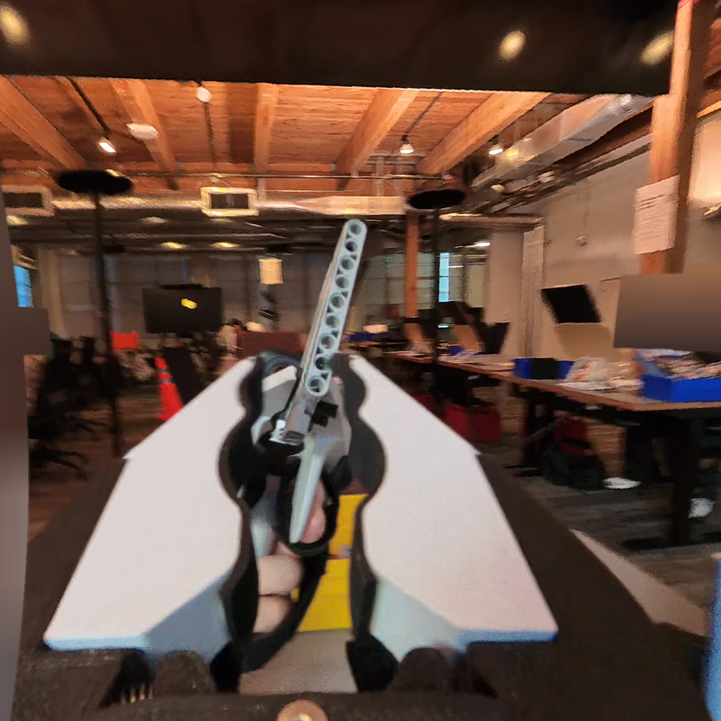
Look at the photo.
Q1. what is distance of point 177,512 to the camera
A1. 7.7 cm.

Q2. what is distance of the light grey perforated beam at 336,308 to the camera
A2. 16.6 cm.

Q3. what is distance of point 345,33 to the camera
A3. 273.9 cm.

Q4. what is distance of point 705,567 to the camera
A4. 217.2 cm.

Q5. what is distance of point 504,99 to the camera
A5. 530.8 cm.

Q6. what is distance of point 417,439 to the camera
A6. 10.0 cm.

